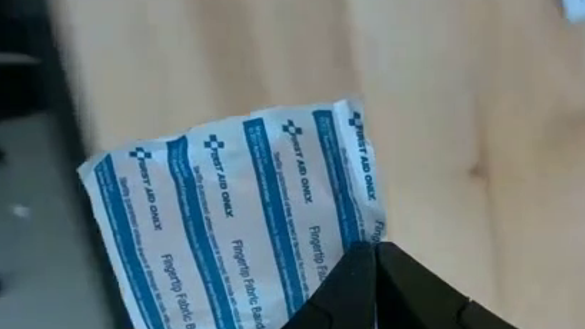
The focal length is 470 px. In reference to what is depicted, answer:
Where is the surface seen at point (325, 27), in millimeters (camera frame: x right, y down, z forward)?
(16, -63, 217)

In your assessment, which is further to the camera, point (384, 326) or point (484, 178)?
point (484, 178)

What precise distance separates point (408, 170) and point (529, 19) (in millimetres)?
83

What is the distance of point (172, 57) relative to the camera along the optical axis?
238 mm

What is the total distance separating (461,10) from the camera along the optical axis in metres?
0.199

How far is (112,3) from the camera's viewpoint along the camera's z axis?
23.7cm

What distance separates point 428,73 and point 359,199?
117 mm

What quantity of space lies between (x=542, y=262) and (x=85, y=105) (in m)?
0.239

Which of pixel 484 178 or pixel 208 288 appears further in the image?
pixel 484 178

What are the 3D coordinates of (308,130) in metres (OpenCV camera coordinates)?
(0.004, -0.008, 0.112)

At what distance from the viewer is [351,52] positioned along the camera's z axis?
216 millimetres

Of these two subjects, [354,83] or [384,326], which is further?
[354,83]

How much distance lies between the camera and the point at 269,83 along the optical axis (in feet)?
0.745

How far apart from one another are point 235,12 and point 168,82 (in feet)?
0.160

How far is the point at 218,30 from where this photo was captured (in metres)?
0.231

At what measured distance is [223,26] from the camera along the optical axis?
230 mm

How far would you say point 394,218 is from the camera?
0.221 metres

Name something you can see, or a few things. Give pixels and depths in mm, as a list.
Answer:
- blue-striped white packet [235, 225]: 116 mm
